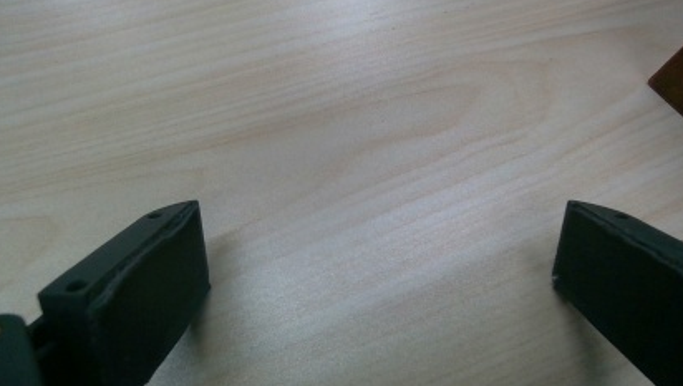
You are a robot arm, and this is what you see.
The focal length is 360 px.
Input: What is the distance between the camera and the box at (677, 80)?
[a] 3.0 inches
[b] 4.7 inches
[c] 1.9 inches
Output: [b]
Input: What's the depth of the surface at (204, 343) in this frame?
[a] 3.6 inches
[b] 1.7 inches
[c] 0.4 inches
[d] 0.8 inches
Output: [a]
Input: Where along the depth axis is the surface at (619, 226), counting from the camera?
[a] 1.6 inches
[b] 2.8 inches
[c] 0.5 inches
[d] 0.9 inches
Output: [b]
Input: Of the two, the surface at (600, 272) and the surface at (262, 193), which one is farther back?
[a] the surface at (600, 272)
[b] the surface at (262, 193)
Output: [b]
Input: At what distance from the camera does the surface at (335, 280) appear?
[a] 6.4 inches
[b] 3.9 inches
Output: [b]
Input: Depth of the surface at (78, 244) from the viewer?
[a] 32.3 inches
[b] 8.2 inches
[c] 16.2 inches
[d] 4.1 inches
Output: [d]
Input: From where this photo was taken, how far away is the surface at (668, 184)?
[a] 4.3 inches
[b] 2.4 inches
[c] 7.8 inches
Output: [a]
